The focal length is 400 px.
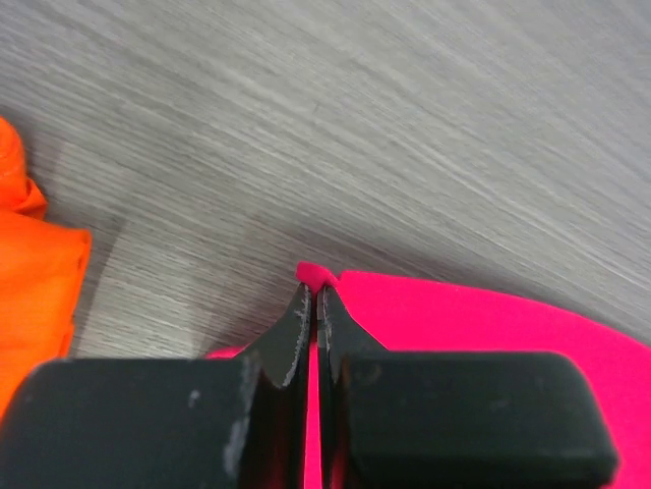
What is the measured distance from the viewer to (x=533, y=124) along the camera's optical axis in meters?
0.269

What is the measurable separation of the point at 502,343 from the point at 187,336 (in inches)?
8.06

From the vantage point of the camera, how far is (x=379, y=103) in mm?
230

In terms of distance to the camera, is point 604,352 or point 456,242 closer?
point 456,242

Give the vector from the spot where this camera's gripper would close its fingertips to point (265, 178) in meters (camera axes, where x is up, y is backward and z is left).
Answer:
(0.054, -0.063, 0.029)

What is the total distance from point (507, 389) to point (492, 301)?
25.3 cm

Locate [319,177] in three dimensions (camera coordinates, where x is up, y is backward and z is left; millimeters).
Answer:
(38, -222, 4)

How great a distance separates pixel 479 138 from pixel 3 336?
270 millimetres

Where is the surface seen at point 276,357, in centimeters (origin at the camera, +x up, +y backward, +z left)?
(-2.3, -8.2, 1.0)

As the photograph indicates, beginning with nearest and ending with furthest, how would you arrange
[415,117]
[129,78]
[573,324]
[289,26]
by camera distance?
[129,78] < [289,26] < [415,117] < [573,324]

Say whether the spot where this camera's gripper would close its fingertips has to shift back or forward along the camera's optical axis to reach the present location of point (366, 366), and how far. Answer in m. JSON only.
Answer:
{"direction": "back", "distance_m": 0.115}

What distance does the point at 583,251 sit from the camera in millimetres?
297

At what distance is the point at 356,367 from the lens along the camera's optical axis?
1.35 inches

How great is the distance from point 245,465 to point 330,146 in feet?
0.670

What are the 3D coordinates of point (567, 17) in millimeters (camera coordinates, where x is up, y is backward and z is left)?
(155, -268, -164)

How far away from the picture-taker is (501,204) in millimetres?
267

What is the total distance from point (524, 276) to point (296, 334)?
235mm

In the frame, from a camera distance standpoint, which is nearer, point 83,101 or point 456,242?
point 83,101

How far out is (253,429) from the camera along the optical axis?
36 mm

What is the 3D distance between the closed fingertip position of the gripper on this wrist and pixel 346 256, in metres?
0.086

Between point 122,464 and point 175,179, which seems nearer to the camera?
point 122,464

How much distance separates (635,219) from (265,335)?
13.41 inches

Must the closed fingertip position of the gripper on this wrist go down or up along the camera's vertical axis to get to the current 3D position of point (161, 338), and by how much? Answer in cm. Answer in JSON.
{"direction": "down", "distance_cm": 2.9}

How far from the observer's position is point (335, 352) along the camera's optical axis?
8.4cm

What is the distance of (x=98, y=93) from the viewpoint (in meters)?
0.183

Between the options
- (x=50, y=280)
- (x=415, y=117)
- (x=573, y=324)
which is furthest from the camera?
(x=573, y=324)

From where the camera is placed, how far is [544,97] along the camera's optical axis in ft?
0.884
